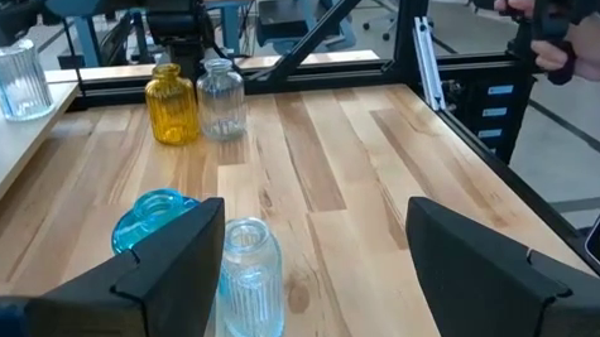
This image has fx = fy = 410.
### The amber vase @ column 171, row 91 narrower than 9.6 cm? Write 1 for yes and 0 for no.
1

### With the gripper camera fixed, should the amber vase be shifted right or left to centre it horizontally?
right

